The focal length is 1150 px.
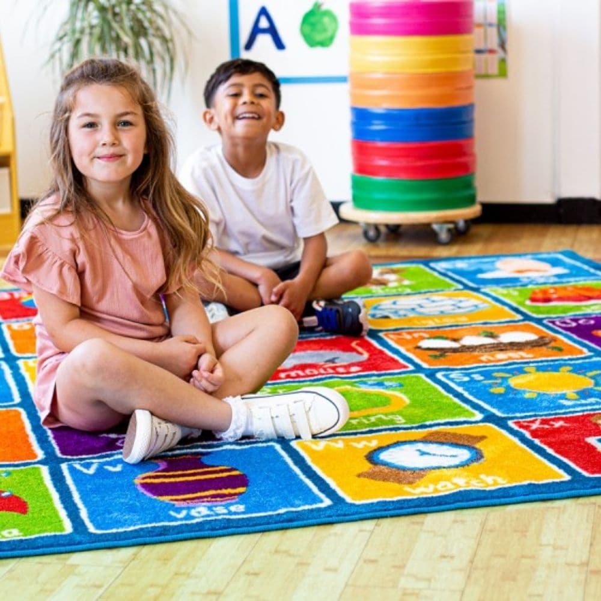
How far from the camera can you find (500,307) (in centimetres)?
253

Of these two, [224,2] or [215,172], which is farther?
[224,2]

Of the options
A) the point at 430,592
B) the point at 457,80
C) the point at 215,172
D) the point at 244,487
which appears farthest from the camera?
the point at 457,80

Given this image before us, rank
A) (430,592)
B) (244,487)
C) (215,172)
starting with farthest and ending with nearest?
1. (215,172)
2. (244,487)
3. (430,592)

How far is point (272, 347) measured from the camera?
1809 mm

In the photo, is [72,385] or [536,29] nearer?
[72,385]

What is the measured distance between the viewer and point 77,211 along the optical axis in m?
1.75

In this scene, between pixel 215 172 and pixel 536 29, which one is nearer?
pixel 215 172

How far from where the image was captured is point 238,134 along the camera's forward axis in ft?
7.69

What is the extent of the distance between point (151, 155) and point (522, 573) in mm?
889

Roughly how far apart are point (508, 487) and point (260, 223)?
3.49 ft

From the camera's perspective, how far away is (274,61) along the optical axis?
370 cm

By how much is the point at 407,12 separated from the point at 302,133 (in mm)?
699

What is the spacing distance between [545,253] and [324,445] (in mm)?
1616

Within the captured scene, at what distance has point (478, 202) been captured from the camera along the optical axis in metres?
3.69

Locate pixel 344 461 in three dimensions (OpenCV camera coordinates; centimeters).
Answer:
(6, 22, 159)

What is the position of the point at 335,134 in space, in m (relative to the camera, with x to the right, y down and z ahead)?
(0.11, -0.54, 3.74)

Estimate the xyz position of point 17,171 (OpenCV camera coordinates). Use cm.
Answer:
(-89, -41, 362)

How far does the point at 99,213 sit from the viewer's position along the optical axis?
5.79ft

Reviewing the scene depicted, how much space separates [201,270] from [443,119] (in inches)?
61.7

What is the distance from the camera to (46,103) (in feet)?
12.5

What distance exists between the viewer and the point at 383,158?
3309 millimetres

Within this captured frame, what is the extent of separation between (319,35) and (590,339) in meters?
1.78
